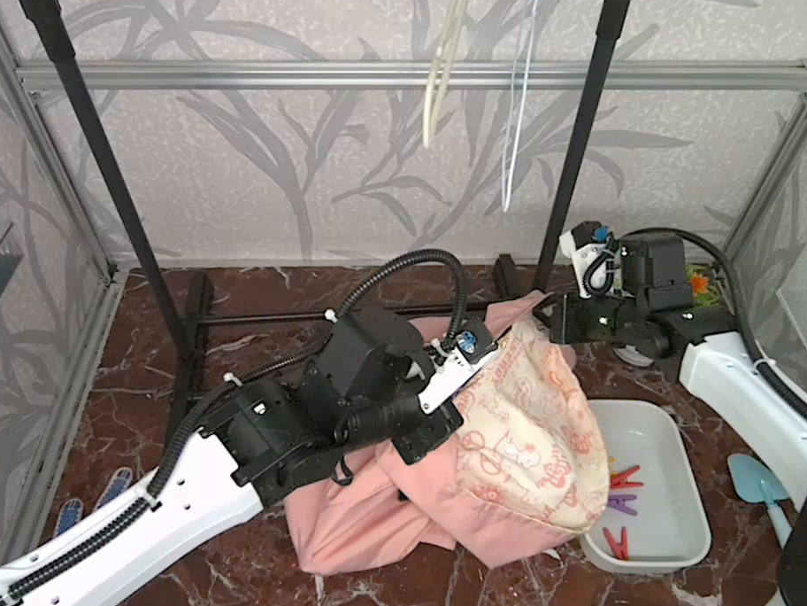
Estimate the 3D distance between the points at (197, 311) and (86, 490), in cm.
33.3
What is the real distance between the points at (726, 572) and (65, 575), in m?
0.821
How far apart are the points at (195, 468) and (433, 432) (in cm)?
22.3
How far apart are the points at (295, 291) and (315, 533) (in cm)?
58.2
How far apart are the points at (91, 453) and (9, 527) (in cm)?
15.6
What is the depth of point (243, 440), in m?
0.467
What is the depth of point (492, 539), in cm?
73.3
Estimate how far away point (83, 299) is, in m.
1.219
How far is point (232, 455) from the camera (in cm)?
45.8
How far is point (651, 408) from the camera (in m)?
0.959
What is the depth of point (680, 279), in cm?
68.1
